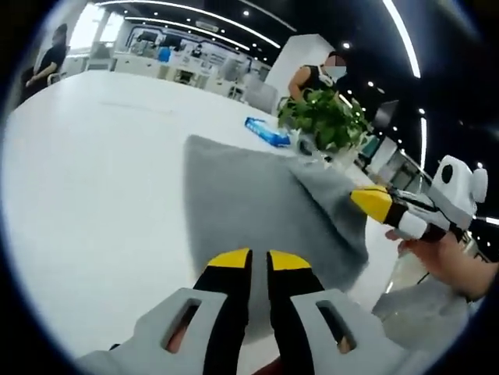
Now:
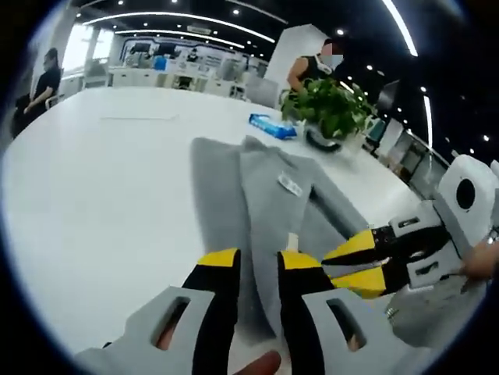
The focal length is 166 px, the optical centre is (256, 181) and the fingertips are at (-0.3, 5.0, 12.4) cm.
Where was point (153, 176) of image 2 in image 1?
[145, 169]
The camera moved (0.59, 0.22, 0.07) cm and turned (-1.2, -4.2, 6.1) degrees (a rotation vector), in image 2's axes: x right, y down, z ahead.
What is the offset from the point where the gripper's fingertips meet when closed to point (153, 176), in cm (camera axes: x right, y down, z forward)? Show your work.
In image 1: (145, 169)
Lens distortion: too large to triangulate
Depth by eye ≈ 20.8 cm
Right of the camera ≈ -15.0 cm
Down from the camera ≈ -0.7 cm
Offset = (right, down, depth) − fingertips = (-15.0, -0.7, 20.8) − (-0.3, 5.0, 12.4) = (-14.7, -5.7, 8.4) cm
Between the fingers? no
